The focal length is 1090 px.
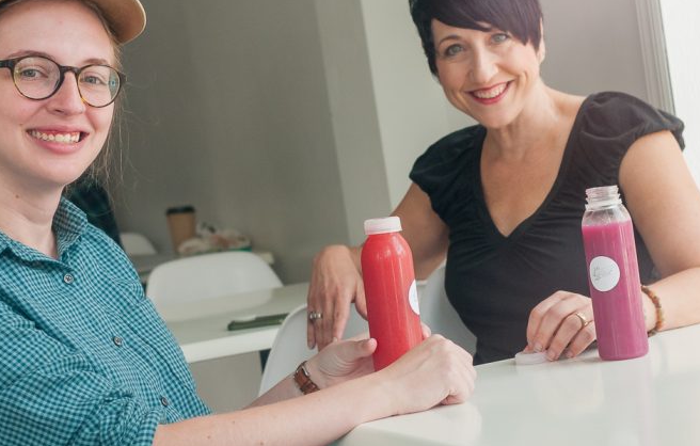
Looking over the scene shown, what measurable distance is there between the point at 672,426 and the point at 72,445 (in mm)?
586

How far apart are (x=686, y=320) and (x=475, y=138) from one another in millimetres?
680

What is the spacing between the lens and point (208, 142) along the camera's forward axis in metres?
5.09

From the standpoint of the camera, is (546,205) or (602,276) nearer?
(602,276)

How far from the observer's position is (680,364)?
1.25 metres

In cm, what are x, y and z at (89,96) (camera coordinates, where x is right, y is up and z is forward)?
(-33, 16, 141)

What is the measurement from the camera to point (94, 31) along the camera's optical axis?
1435mm

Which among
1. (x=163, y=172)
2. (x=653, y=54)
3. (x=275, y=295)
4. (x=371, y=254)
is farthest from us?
(x=163, y=172)

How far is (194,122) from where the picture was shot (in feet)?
17.3

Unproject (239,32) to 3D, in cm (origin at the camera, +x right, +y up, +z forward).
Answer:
(-43, 74, 426)

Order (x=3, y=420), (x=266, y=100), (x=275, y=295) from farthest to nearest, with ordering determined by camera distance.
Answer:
1. (x=266, y=100)
2. (x=275, y=295)
3. (x=3, y=420)

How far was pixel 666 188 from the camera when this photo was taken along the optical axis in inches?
65.6

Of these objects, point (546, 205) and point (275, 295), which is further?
point (275, 295)

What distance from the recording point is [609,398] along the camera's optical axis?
44.7 inches

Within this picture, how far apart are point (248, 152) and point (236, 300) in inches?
60.3

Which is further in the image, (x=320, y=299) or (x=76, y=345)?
(x=320, y=299)

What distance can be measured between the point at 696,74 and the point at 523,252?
0.65 metres

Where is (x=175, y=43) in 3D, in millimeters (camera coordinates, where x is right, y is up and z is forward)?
(-841, 869, 5292)

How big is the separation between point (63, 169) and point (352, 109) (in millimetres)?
1919

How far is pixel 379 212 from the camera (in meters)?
3.21

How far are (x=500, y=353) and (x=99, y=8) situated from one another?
83 centimetres

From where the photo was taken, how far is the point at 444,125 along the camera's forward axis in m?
3.15

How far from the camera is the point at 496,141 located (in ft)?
6.41
